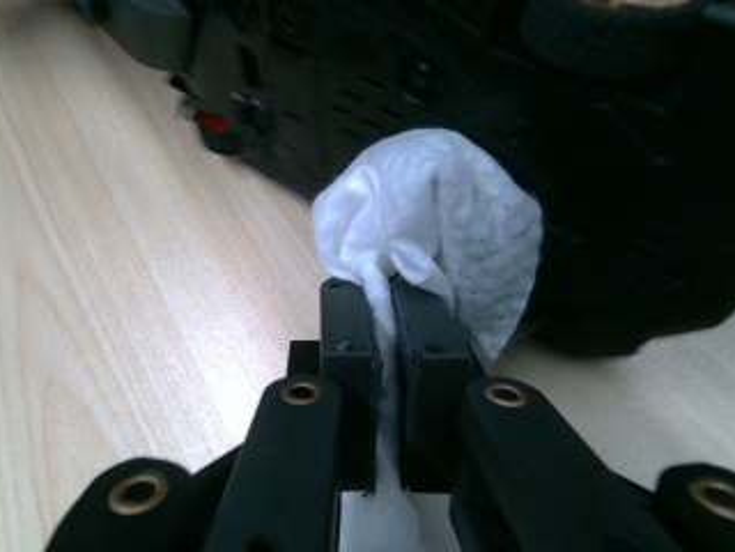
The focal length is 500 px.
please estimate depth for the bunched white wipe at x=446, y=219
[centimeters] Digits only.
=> 8
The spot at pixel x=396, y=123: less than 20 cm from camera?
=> yes
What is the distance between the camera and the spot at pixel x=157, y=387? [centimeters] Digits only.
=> 12
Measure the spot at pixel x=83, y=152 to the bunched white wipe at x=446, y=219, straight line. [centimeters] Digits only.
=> 15
